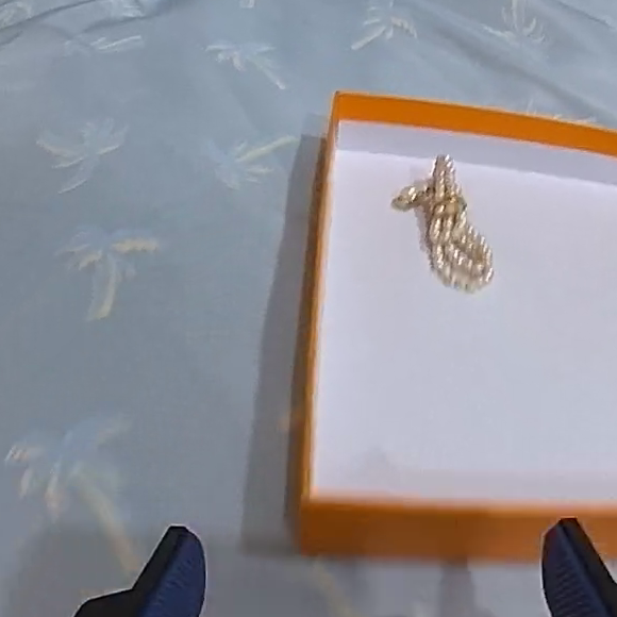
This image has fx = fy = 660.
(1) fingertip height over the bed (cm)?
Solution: 3.8 centimeters
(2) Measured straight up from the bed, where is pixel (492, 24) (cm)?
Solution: 3.4 centimeters
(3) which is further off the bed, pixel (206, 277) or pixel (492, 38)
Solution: Pixel (492, 38)
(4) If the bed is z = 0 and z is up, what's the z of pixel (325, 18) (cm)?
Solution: 2.3 centimeters
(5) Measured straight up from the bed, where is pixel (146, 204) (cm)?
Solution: 0.0 centimeters
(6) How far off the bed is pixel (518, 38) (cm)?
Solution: 3.3 centimeters
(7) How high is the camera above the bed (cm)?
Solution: 15.8 centimeters
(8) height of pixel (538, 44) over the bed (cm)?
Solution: 3.2 centimeters
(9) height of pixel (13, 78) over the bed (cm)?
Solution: 1.7 centimeters
